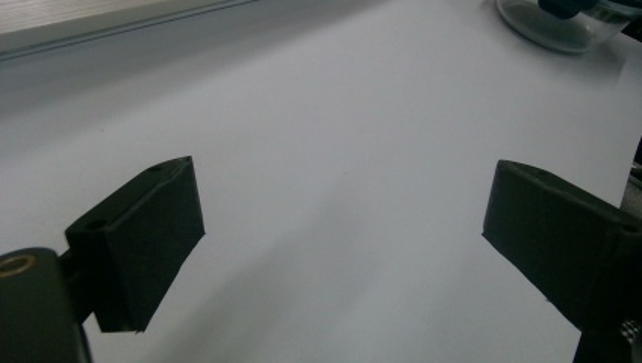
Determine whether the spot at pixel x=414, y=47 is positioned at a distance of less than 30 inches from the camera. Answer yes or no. Yes.
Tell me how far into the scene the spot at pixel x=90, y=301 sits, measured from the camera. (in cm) 6.5 centimetres, roughly.
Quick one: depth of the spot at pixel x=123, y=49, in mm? 204 millimetres from the camera.
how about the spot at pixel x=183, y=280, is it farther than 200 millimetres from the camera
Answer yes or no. No.
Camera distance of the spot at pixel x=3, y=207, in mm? Estimated at 134 millimetres.
